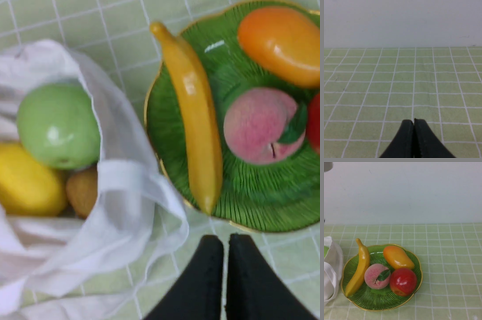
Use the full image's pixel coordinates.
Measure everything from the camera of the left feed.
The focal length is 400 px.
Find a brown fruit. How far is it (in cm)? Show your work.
Pixel: (82, 191)
Edge pixels: (81, 171), (81, 217)
Size in pixels = 217 - 171 = 46 px
True size ≈ 4.2 cm
Depth = focal length · true size / size in pixels = 400 · 4.2 / 46 = 36.5 cm
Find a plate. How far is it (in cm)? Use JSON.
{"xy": [278, 204], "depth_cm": 41.5}
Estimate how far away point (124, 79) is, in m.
0.436
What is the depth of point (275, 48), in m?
0.391
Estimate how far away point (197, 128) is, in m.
0.376
